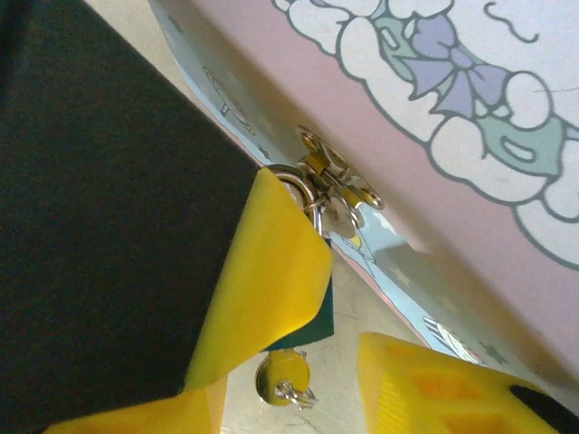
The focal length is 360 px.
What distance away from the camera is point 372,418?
80 mm

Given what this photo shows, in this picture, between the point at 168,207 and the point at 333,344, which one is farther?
the point at 333,344

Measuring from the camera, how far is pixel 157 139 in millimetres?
44

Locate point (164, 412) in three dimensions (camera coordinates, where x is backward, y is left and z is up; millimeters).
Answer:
(-57, 20, -32)

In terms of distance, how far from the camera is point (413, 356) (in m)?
0.07

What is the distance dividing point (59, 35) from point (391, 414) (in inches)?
3.01

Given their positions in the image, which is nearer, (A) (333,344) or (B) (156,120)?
(B) (156,120)

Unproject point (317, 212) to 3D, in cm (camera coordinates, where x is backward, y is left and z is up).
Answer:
(-8.7, -0.8, 0.1)

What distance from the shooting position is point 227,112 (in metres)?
0.13

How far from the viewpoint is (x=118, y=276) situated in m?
0.04

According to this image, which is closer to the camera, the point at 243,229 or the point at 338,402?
the point at 243,229

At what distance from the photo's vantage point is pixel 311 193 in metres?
0.09

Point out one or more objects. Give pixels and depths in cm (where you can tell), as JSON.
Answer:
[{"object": "key", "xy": [282, 375]}, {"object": "padlock", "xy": [312, 327]}, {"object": "metal hasp", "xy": [336, 183], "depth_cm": 8.1}]

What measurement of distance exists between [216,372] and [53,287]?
0.082ft

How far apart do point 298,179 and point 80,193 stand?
52 millimetres

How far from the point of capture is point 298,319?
0.07 meters

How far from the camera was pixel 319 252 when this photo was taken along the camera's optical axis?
0.226ft
